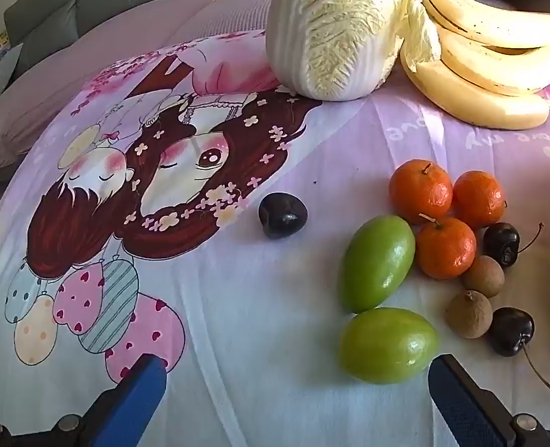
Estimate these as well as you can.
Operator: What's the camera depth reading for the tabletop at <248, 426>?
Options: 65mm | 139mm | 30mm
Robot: 139mm
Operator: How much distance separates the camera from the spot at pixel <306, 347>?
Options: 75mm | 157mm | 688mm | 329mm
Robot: 157mm
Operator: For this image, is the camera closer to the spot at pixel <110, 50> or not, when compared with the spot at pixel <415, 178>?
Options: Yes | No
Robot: No
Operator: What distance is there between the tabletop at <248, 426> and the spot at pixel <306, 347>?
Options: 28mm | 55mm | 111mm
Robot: 55mm
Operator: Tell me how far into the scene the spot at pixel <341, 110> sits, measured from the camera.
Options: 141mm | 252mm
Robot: 252mm
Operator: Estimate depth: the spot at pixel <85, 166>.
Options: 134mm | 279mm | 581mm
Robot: 279mm
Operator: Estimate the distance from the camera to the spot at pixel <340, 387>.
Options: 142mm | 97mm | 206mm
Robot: 142mm
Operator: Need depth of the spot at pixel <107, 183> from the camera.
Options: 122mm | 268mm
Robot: 268mm
